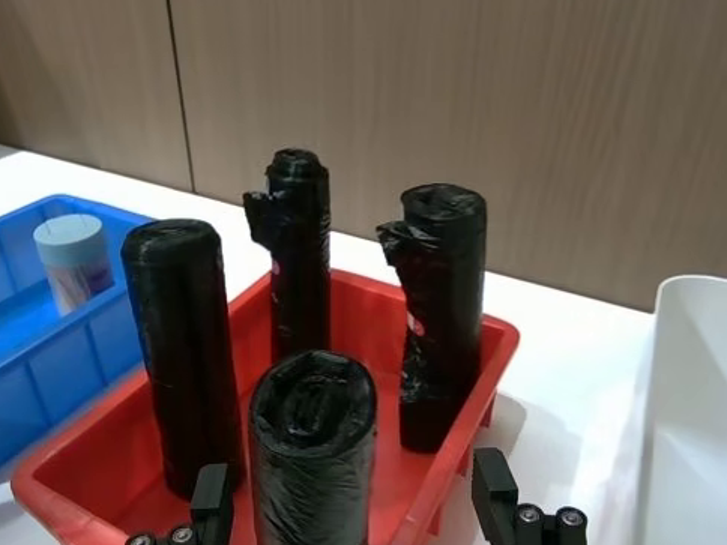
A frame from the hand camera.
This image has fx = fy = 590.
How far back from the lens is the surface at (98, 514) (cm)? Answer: That's 30.1cm.
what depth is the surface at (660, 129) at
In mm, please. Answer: Estimated at 454mm.
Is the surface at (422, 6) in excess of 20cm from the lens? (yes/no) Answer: yes
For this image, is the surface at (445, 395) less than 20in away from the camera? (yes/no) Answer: yes
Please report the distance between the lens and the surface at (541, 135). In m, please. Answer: I'd say 0.495m.
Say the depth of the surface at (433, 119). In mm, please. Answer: 531mm or so.
